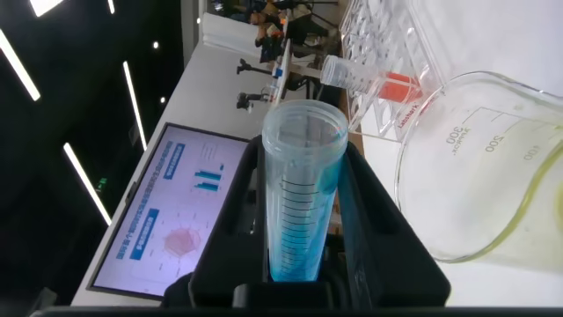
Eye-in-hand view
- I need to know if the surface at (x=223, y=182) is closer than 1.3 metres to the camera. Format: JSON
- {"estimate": false}
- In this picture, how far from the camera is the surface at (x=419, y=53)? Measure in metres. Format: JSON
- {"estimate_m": 0.35}
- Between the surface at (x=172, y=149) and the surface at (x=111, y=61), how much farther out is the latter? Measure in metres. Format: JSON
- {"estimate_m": 0.91}
